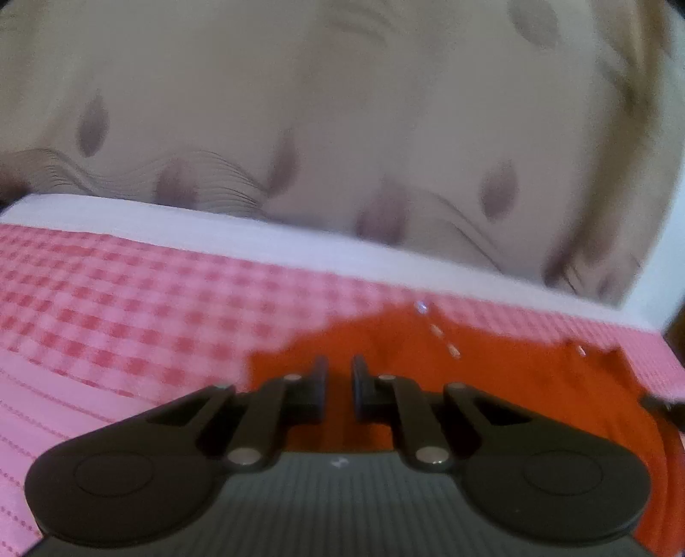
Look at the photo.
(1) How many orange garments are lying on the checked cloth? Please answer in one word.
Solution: One
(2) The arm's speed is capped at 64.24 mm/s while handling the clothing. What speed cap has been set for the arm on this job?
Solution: 64.24 mm/s
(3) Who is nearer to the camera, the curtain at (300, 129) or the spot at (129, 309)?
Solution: spot at (129, 309)
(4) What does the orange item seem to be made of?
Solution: Soft fabric
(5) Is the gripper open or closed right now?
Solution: The gripper is slightly open, with a gap between its fingertips.
